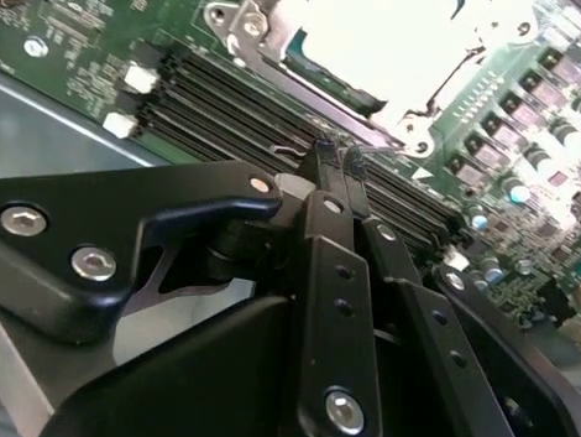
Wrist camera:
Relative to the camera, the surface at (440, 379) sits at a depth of 8 cm.
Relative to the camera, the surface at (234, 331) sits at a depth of 8 cm.
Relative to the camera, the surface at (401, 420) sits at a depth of 8 cm.
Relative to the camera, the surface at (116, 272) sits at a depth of 7 cm.
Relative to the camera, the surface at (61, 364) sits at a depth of 7 cm.
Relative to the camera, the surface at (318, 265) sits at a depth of 9 cm.
